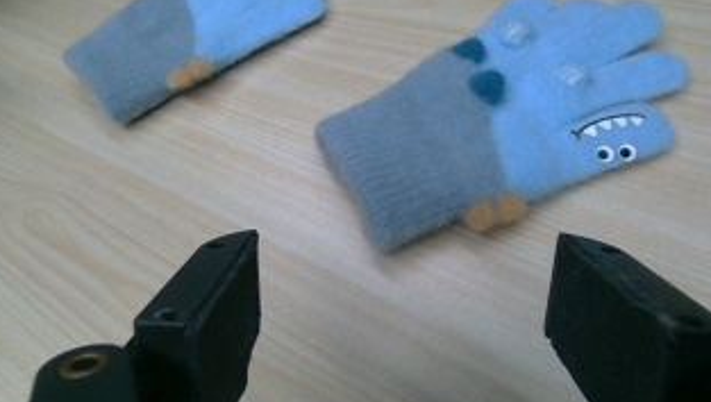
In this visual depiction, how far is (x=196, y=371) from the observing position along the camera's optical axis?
0.218 feet

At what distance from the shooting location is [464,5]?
0.22 meters

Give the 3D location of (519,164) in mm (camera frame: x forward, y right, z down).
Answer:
(154, 51, -11)

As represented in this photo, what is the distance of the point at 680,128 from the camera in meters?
0.17

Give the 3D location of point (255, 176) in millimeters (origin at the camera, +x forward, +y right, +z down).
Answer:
(185, -37, -9)

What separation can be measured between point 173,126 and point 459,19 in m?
0.13

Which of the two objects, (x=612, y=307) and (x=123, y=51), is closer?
(x=612, y=307)

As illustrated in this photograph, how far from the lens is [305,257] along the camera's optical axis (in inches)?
6.38

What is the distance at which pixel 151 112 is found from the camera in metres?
0.21

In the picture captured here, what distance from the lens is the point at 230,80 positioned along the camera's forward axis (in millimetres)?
217

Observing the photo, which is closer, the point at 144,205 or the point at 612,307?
the point at 612,307

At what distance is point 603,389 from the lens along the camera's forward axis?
0.08 metres

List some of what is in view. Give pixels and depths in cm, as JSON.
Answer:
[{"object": "plain glove", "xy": [205, 23], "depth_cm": 22.3}]

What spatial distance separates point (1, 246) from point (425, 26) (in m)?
0.19

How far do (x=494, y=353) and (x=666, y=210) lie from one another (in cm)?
7.1

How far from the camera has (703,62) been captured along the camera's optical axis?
17.9cm

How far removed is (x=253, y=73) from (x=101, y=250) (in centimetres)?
9.6

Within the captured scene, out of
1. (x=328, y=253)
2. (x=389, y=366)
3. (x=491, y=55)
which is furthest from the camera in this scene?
(x=491, y=55)
